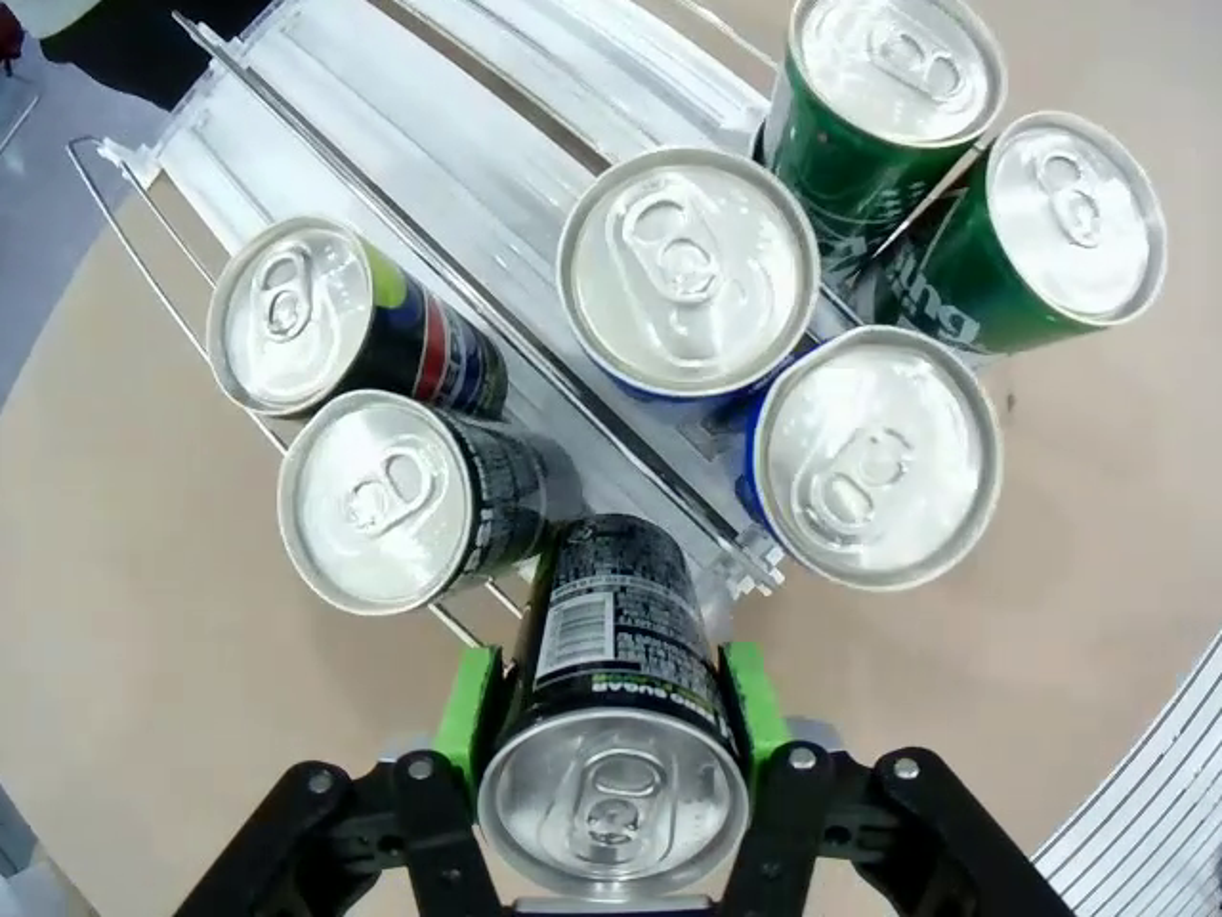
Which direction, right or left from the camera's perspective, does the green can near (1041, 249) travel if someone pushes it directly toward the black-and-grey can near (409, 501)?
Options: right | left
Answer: left
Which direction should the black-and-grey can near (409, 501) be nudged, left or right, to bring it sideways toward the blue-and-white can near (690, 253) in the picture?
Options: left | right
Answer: right
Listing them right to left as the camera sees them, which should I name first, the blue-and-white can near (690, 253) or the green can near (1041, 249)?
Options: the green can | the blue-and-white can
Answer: the green can
